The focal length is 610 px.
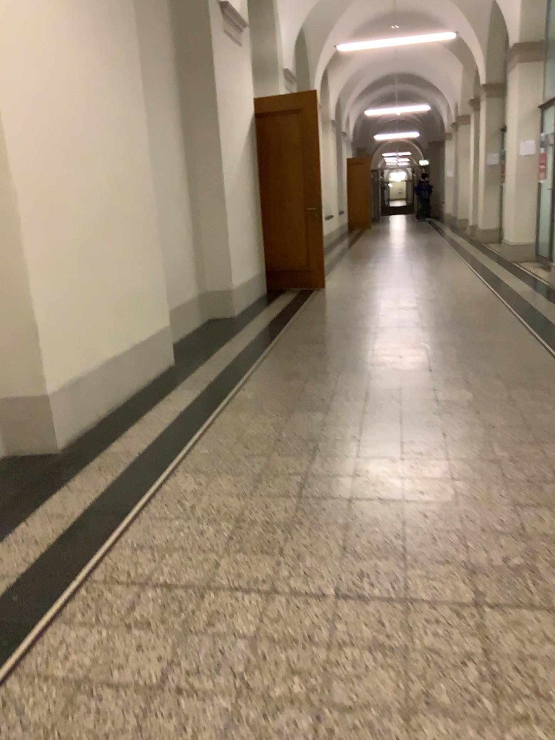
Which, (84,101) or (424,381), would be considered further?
(424,381)

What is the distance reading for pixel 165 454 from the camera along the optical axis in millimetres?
2986

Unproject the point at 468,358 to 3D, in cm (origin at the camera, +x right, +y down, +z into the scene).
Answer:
(131, -2, 420)

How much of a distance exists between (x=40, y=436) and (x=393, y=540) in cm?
185

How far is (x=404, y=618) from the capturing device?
5.59ft

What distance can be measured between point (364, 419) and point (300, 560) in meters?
1.36

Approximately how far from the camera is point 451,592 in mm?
1802

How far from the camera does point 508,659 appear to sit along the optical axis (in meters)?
1.53

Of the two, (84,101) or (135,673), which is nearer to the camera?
(135,673)

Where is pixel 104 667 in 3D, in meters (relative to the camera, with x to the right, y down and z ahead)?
(-0.45, 0.79, 1.59)

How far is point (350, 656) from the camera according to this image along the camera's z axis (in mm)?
1579

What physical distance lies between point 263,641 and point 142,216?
3.07m

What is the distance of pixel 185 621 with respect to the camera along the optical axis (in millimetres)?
1748

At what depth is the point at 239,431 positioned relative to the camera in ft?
10.6

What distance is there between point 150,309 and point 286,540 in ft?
8.08

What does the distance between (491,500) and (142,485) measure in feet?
4.69

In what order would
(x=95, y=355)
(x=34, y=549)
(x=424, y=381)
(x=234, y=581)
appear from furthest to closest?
1. (x=424, y=381)
2. (x=95, y=355)
3. (x=34, y=549)
4. (x=234, y=581)

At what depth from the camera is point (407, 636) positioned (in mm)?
1638

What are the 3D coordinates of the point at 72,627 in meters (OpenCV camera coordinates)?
(-0.58, 0.76, 1.76)

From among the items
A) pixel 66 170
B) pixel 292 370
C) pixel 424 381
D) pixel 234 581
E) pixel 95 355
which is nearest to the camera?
pixel 234 581

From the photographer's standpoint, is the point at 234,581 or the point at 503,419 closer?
the point at 234,581

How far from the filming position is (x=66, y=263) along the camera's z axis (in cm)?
310

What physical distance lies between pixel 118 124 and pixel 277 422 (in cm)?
204
